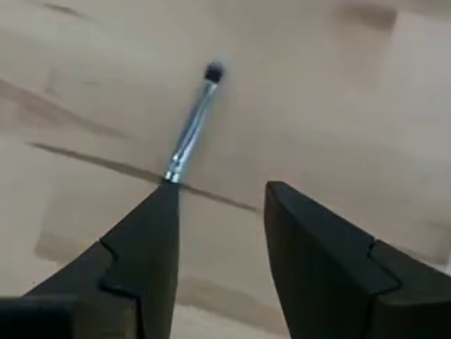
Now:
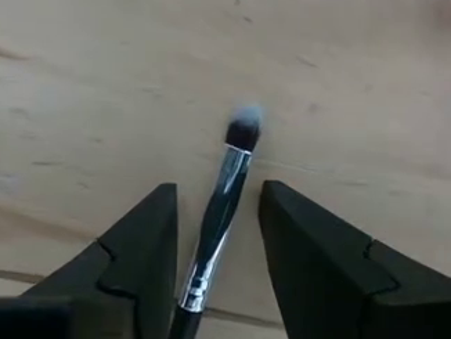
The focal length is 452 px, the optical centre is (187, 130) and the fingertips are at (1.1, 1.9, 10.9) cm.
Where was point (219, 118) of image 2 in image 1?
[200, 63]
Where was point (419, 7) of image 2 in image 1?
[330, 8]
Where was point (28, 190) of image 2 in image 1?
[79, 98]
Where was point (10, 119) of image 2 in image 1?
[72, 53]
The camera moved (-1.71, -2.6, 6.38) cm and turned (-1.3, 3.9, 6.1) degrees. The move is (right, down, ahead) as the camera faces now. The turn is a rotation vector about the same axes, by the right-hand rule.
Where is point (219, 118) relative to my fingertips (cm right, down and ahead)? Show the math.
Match in image 1: (200, 63)
Lens distortion: small
Corrected for the turn = (200, 63) rotated by (1.3, -3.9, -6.1) degrees = (161, 53)
Disparity in y = 53 - 118 = -65 px
Pixels from centre = 53 - 130 = -77 px
Depth = (focal length * move down - pixels from centre * move ahead) / disparity = (452 * (-2.6) - (-77) * 6.38) / (-65) = (-1175.2 - (-491.26)) / (-65) = -683.94 / (-65) = 10.5 cm
Right of the camera = (x - centre x) * depth / focal length = (219 - 187) * 10.5 / 452 = 0.7 cm
Down from the camera = (y - centre y) * depth / focal length = (118 - 130) * 10.5 / 452 = -0.3 cm
From the fingertips = (right, down, depth) - fingertips = (0.7, -0.3, 10.5) - (1.1, 1.9, 10.9) = (-0.4, -2.2, -0.4) cm
Would closing now pinch that exact spot? no
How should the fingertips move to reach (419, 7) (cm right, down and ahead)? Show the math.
Match in image 1: (330, 8)
Lens distortion: small
Corrected for the turn = (330, 8) rotated by (1.3, -3.9, -6.1) degrees = (284, -14)
Disparity in x = 284 - 419 = -135 px
Pixels from centre = 284 - 187 = 97 px
Depth = (focal length * move right - pixels from centre * move ahead) / disparity = (452 * (-1.71) - 97 * 6.38) / (-135) = (-772.92 - 618.86) / (-135) = -1391.78 / (-135) = 10.3 cm
Right of the camera = (x - centre x) * depth / focal length = (419 - 187) * 10.3 / 452 = 5.3 cm
Down from the camera = (y - centre y) * depth / focal length = (7 - 130) * 10.3 / 452 = -2.8 cm
From the fingertips = (right, down, depth) - fingertips = (5.3, -2.8, 10.3) - (1.1, 1.9, 10.9) = (4.2, -4.7, -0.6) cm
Would closing now pinch that exact spot? no
